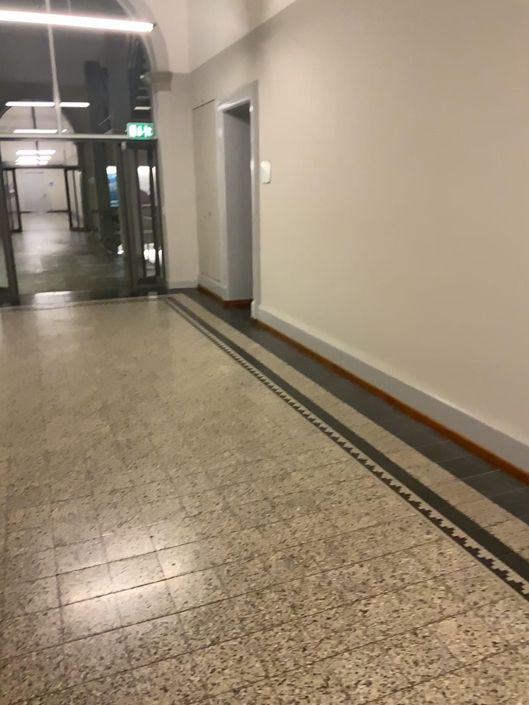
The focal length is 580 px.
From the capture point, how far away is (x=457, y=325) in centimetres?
349

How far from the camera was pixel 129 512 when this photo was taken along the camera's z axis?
2.76 meters

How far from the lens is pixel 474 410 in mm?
3441

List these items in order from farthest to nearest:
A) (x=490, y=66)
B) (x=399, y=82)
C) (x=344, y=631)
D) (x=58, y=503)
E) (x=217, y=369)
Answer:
(x=217, y=369)
(x=399, y=82)
(x=490, y=66)
(x=58, y=503)
(x=344, y=631)

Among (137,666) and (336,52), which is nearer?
(137,666)

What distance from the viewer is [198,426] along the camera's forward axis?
3732mm

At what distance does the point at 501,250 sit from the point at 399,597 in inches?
72.9

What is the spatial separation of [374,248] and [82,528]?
9.14ft

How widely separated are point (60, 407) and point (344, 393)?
201cm

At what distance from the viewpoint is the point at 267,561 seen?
240 centimetres

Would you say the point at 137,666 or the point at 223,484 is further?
the point at 223,484

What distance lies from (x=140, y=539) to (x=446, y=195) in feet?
8.35

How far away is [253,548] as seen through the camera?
8.16 ft

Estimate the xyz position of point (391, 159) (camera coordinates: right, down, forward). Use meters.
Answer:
(0.87, -1.26, 3.98)

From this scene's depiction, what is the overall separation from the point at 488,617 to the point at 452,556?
344 mm

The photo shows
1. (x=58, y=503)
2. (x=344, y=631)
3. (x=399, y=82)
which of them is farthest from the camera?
(x=399, y=82)

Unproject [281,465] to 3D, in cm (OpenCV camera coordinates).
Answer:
(10, 66, 322)

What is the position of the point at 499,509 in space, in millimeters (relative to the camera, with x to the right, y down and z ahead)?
(1101, 771, 2734)

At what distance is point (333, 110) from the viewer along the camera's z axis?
4.66 m

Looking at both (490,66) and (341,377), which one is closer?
(490,66)

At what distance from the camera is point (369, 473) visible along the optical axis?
3098 mm

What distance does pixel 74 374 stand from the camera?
4.72 meters

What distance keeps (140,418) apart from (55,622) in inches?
72.9
